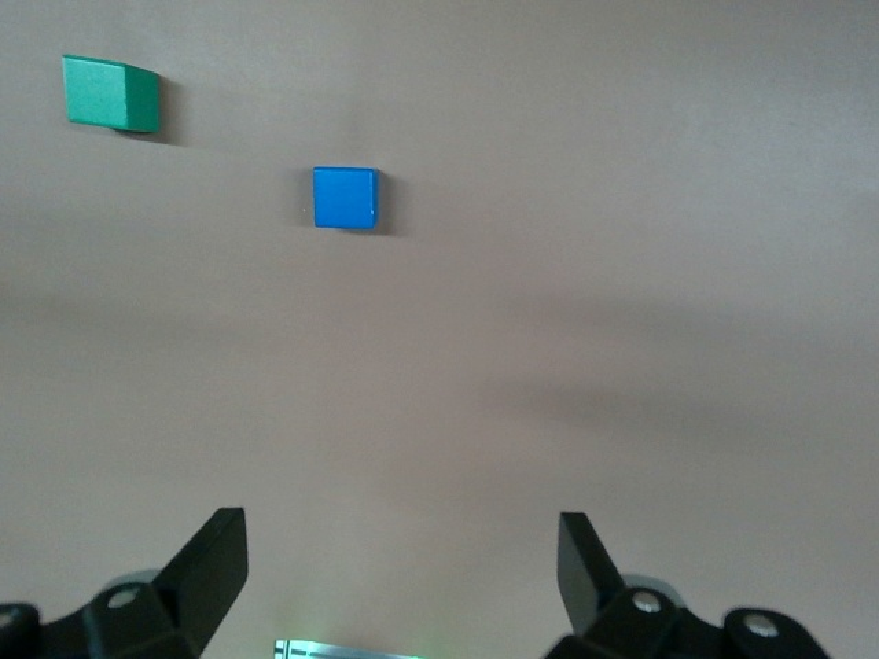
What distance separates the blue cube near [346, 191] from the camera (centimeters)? 44.5 cm
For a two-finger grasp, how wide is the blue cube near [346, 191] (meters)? 0.054 m
